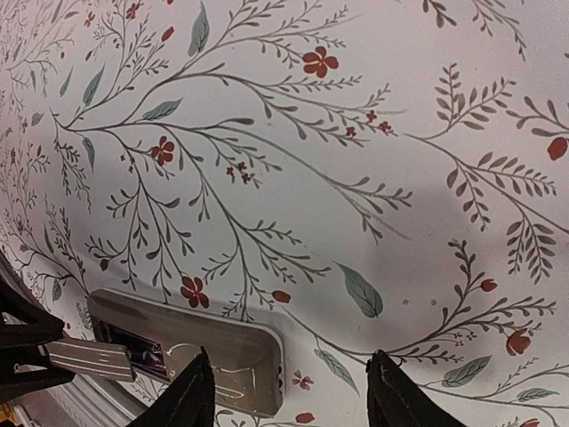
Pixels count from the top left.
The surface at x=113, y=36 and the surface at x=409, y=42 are 180 mm apart.
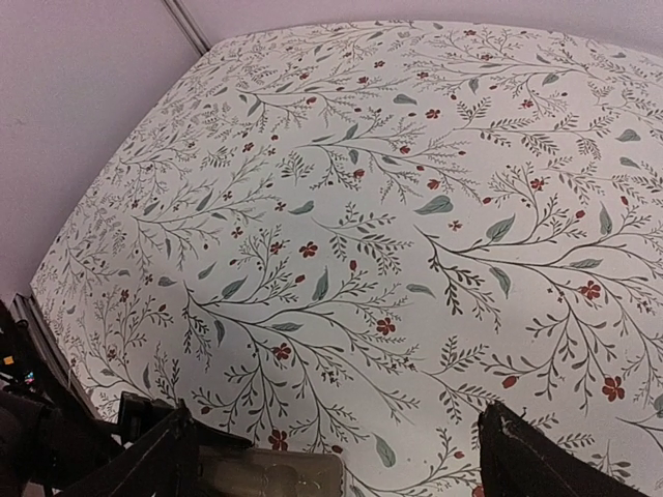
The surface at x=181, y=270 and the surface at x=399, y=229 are 241 mm apart.
